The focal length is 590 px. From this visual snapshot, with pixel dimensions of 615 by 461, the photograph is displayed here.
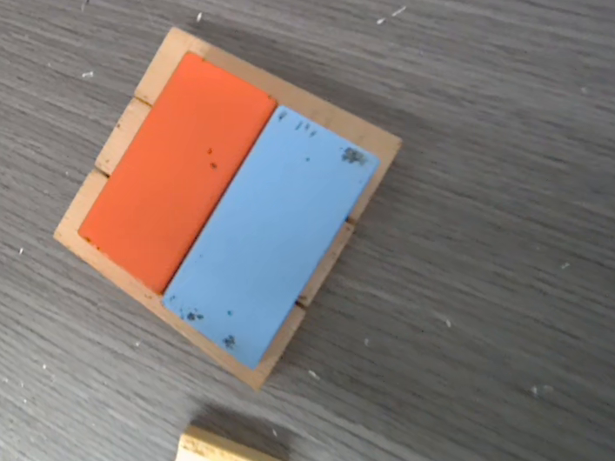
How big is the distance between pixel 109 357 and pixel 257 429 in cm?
4.9

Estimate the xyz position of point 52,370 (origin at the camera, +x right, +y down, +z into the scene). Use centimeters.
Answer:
(-8.2, 4.5, 18.2)

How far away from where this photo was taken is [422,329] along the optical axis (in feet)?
0.621

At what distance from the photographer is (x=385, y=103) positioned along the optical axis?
195 mm

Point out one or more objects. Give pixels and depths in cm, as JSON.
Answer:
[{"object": "wood block tower", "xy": [123, 138], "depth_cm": 17.7}]

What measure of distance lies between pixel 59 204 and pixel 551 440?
0.490 feet

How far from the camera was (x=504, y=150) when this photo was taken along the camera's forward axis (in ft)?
0.639

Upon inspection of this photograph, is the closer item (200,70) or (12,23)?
(200,70)

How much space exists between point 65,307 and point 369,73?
0.119m

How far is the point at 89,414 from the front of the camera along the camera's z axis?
0.182 m

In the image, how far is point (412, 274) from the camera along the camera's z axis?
19.1cm

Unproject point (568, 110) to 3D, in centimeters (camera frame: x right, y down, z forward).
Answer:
(6.6, -3.2, 19.7)

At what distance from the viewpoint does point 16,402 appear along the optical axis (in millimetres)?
181

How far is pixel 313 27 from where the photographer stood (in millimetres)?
197

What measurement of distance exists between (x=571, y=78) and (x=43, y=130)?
0.519ft

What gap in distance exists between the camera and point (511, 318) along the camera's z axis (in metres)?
0.190

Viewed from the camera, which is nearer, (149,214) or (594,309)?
(149,214)

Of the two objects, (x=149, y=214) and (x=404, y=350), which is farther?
(x=404, y=350)
